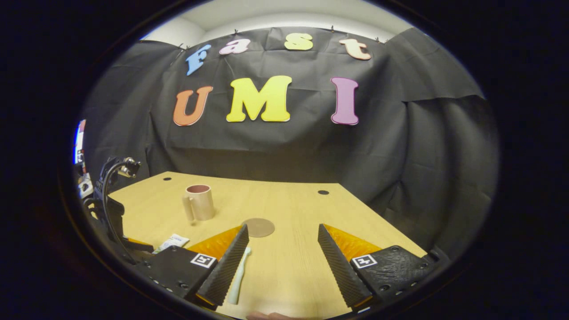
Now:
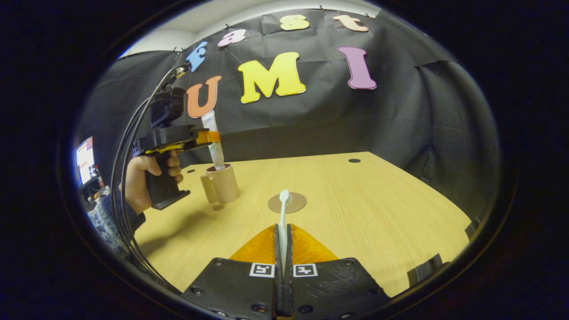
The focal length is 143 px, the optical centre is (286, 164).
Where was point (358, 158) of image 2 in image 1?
[327, 190]
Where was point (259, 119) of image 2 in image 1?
[240, 140]
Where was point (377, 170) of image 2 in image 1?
[342, 203]
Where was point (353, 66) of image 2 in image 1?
[340, 100]
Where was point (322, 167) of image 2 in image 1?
[292, 196]
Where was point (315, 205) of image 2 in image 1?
[282, 233]
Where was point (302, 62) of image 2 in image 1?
[292, 89]
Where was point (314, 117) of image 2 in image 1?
[292, 146]
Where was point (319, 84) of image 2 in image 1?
[303, 114]
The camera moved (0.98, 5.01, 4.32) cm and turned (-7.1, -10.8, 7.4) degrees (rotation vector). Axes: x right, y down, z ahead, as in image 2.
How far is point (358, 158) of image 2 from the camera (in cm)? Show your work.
Match in image 1: (327, 190)
Lens distortion: too large to triangulate
Depth by eye ≈ 54.3 cm
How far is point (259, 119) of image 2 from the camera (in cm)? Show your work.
Match in image 1: (240, 140)
Lens distortion: too large to triangulate
Depth by eye ≈ 67.3 cm
